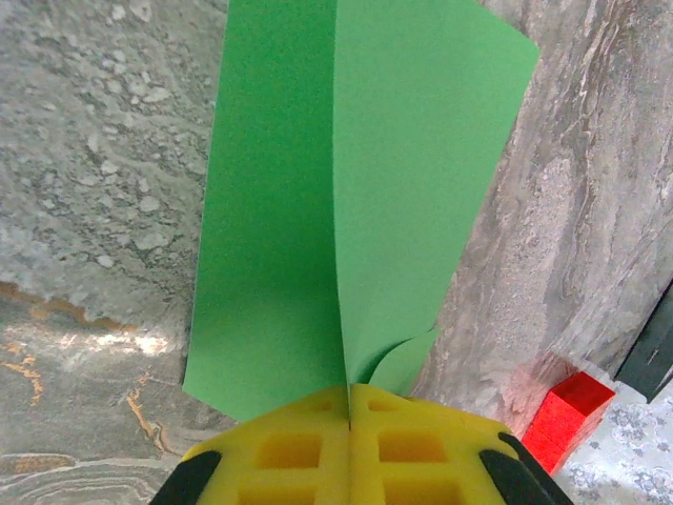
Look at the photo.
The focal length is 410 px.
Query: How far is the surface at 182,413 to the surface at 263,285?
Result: 4.2 cm
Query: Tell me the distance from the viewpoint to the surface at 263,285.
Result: 9.8 cm
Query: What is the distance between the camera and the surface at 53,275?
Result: 7.3 cm
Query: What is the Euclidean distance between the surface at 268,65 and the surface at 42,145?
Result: 4.0 cm
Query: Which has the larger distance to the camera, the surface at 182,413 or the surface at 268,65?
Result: the surface at 182,413
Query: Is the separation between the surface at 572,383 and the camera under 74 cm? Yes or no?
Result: yes
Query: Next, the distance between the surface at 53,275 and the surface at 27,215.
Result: 1.2 cm
